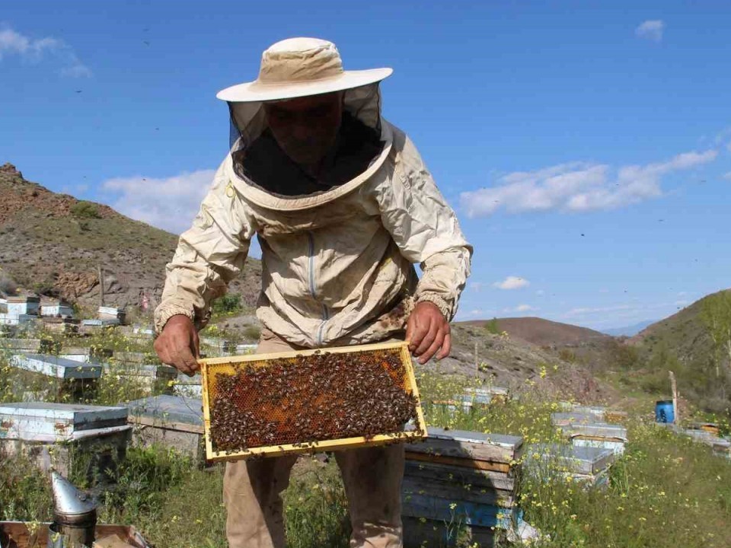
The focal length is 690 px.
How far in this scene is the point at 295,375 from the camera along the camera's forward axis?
271 cm

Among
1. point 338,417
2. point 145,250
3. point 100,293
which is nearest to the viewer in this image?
point 338,417

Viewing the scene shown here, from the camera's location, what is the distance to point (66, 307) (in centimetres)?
1748

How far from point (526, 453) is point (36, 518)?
3.31 m

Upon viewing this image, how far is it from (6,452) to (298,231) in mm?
2963

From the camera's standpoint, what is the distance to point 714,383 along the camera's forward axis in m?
29.3

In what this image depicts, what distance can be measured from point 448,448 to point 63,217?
1927 inches

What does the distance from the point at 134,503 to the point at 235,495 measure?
80.3 inches

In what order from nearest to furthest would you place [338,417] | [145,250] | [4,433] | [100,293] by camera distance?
1. [338,417]
2. [4,433]
3. [100,293]
4. [145,250]

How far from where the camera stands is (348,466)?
2978mm

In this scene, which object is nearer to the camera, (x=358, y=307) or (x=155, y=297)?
(x=358, y=307)

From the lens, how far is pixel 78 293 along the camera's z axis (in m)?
35.3

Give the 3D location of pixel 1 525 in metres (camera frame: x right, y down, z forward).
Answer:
(-1.82, 1.26, 3.37)

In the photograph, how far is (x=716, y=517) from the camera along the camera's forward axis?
623 centimetres

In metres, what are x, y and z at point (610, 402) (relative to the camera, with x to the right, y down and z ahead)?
(9.98, 5.24, 28.57)

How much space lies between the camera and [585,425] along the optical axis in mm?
7766

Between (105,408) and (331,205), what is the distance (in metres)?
2.95

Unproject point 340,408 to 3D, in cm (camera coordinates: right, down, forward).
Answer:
(-9, 51, 260)

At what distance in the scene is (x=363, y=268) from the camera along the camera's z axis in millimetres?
2938

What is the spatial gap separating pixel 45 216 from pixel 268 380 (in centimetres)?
4892

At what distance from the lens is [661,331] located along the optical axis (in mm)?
59871

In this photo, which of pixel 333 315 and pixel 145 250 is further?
pixel 145 250

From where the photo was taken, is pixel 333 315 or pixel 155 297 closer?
pixel 333 315
